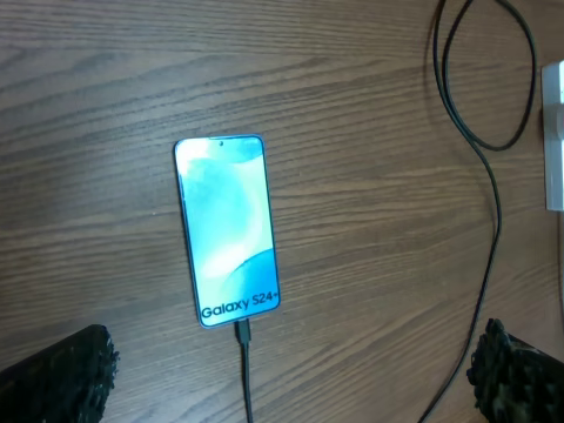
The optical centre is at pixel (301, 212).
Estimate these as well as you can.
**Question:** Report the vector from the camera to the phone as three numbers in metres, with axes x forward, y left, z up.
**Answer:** (0.316, 0.066, 0.041)

